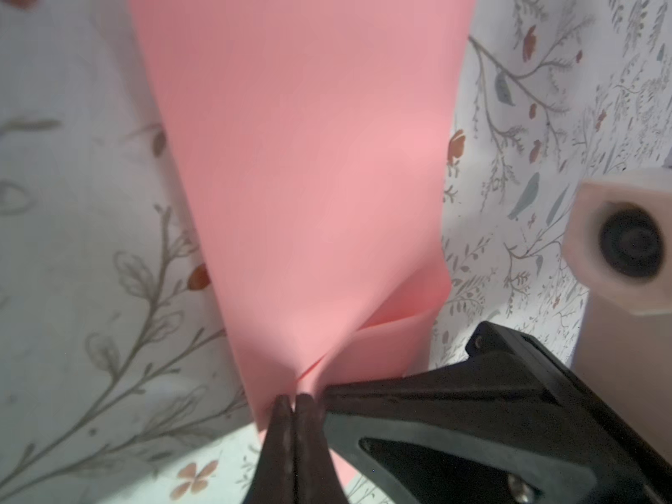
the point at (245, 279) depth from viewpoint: 73 millimeters
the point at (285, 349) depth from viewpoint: 90 millimeters
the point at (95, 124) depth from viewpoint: 43 millimeters
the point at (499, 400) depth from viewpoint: 106 millimeters
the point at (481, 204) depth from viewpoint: 148 millimeters
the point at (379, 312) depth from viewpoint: 122 millimeters
